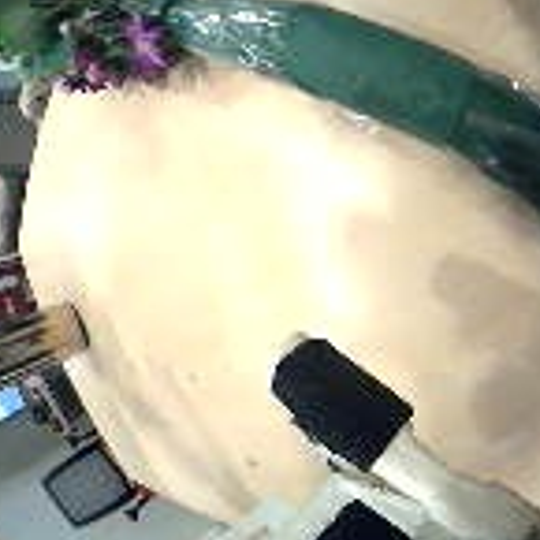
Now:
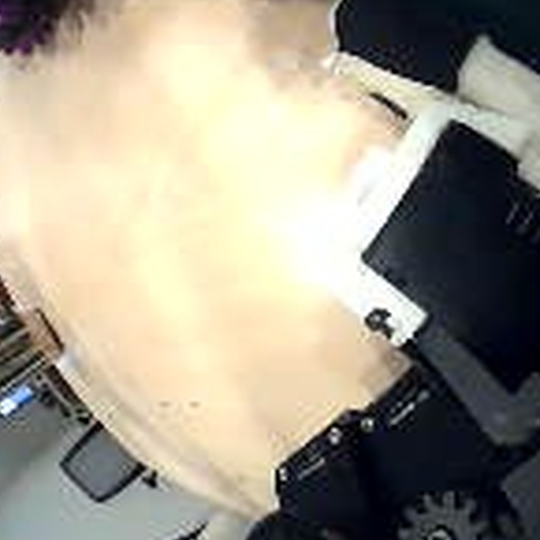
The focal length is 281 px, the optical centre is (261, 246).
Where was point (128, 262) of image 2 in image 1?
[195, 243]
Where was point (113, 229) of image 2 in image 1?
[189, 218]
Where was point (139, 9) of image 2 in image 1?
[240, 81]
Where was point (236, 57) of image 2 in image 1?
[294, 118]
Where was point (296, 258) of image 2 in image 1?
[317, 228]
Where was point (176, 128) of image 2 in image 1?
[254, 152]
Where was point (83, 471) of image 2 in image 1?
[65, 492]
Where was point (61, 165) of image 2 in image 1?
[150, 172]
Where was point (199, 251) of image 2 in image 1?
[255, 229]
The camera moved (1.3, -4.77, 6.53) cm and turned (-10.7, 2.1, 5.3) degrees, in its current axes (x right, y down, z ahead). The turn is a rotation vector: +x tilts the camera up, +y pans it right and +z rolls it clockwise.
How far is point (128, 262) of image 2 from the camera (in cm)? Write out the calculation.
Same point in image 1: (195, 243)
Lens distortion: too large to triangulate
Depth by eye: about 15.3 cm
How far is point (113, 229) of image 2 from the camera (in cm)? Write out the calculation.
Same point in image 1: (189, 218)
Lens distortion: too large to triangulate
Depth by eye: about 14.7 cm
